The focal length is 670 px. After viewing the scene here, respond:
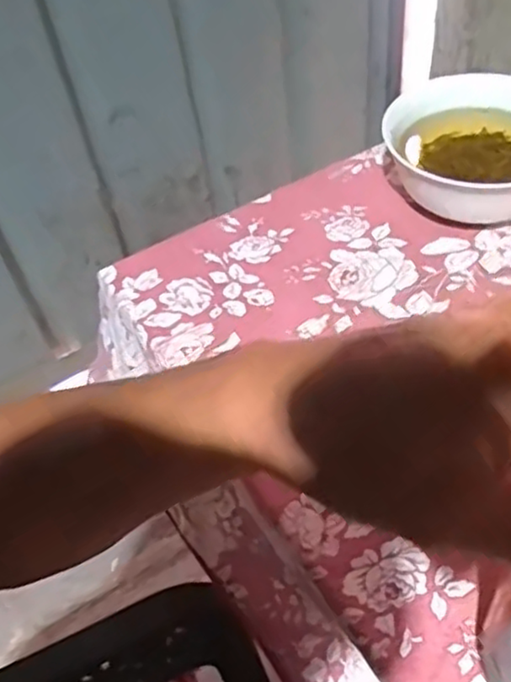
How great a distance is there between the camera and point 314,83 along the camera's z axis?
55.32 inches

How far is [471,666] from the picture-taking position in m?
0.309

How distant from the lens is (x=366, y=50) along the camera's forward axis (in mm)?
1380

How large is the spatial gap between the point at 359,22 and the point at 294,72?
15.6 cm

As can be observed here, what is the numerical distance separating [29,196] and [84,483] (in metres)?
1.452

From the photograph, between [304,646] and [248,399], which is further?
[304,646]

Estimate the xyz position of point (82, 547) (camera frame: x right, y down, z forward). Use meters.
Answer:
(-0.084, 0.102, 0.333)

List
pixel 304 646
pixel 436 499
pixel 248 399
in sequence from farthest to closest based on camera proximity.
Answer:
1. pixel 304 646
2. pixel 248 399
3. pixel 436 499

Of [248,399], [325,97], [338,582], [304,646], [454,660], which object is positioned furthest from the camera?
[325,97]

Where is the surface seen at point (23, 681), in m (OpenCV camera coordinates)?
(-0.159, 0.234, 0.465)

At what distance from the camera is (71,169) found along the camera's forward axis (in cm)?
157.6

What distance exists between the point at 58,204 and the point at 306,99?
2.089 ft

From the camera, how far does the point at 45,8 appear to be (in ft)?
3.908

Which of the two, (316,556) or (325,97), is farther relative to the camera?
(325,97)

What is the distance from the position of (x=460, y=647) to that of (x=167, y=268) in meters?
0.341

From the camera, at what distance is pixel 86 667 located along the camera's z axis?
47.4cm

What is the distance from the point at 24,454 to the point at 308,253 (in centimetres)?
30.0

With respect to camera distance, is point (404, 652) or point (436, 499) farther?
point (404, 652)

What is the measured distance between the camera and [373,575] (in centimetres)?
34.7

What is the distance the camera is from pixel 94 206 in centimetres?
147.9

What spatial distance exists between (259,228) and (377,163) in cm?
13.0

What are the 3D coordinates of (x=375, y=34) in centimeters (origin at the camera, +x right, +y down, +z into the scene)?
(24.3, -61.1, 136.6)

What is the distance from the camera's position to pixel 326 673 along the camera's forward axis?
0.442 m
